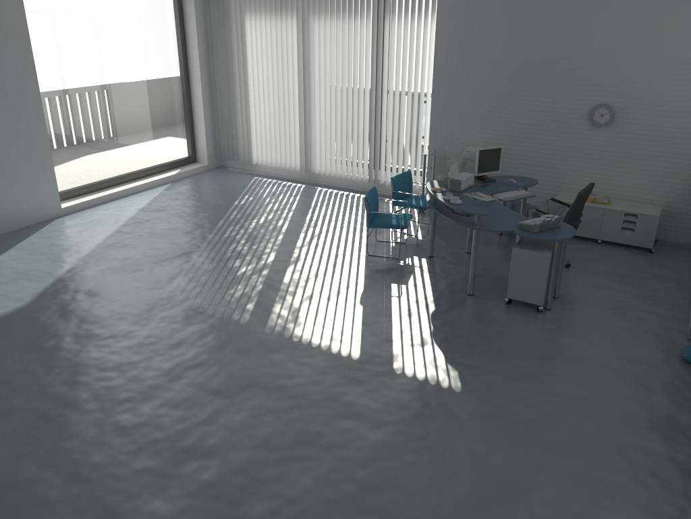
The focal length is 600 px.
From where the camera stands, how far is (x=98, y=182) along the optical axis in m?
9.17

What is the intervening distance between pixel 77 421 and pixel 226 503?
4.64ft

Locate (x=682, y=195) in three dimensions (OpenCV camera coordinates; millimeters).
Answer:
(4096, -775, 7273)

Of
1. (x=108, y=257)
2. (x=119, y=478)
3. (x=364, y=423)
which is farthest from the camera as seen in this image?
(x=108, y=257)

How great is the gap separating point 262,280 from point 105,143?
4414 mm

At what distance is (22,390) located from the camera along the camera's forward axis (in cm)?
458

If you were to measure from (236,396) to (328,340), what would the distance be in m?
1.06

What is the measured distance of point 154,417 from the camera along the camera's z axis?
4.29 m

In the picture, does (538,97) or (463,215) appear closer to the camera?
(463,215)

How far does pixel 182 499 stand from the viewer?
3570 millimetres

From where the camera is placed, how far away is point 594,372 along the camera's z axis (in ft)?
15.9

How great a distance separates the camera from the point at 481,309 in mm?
5858

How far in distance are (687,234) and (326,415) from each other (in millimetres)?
5520

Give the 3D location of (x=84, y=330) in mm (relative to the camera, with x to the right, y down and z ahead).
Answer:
(-2370, 645, 5423)

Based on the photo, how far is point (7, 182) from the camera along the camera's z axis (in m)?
7.63

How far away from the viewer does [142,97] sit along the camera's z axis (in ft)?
31.6

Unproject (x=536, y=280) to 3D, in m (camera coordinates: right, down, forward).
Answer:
(1.83, 0.20, 5.71)

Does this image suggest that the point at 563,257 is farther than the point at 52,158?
No

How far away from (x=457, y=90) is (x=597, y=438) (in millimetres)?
5449

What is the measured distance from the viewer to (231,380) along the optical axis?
4.71m

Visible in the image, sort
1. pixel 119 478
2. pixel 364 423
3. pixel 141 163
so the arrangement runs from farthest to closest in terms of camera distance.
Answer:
pixel 141 163 > pixel 364 423 > pixel 119 478

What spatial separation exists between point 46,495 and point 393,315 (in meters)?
3.23

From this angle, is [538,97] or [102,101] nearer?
[538,97]
